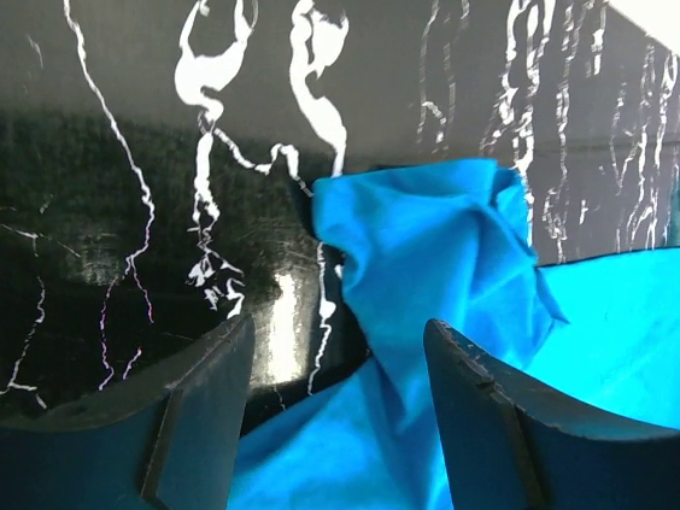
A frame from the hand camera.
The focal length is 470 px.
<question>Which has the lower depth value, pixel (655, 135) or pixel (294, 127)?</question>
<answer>pixel (294, 127)</answer>
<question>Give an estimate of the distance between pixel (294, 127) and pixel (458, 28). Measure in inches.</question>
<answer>approx. 4.0 inches</answer>
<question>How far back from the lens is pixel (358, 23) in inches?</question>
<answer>approx. 6.9 inches</answer>
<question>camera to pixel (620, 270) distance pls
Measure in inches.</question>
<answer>approx. 13.9 inches</answer>
